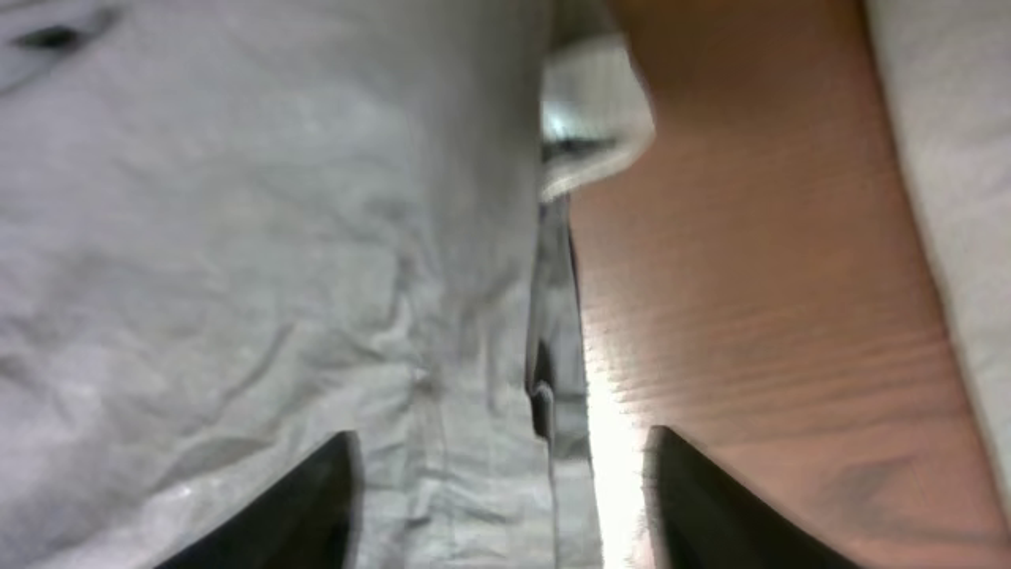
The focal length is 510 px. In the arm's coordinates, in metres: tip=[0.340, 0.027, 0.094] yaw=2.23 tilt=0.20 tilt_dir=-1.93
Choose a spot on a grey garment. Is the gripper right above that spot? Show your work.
Grey garment: at (272, 157)
Going straight down, the gripper lands at: (531, 304)
Gap right in the image ≈ -0.097 m
Gap up in the image ≈ 0.054 m
Image right, in the arm's axes = (cos(yaw), sin(yaw)) = (cos(2.23), sin(2.23)) = (-0.612, 0.790)
Image up, in the arm's axes = (-sin(yaw), cos(yaw)) = (-0.790, -0.612)
Move = gap right × image right + gap up × image up = -0.097 × (-0.612, 0.790) + 0.054 × (-0.790, -0.612) = (0.017, -0.110) m
Goal = tip + move = (0.340, 0.027) + (0.017, -0.110) = (0.357, -0.083) m
Length of the move = √(0.017² + (-0.110)²) = 0.111 m
Lined up (within 0.02 m)? 0.111 ≥ 0.02, so no
